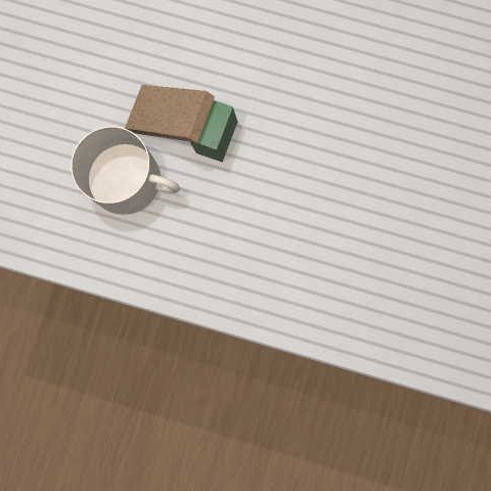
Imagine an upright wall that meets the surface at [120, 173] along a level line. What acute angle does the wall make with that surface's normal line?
0 deg
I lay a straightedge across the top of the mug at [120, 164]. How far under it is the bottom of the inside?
7.7 cm
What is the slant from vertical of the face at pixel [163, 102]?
53 deg
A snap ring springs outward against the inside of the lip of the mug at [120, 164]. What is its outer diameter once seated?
9.3 cm
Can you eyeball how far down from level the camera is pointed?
80 deg
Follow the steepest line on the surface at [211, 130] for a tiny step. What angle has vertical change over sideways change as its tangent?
0 deg
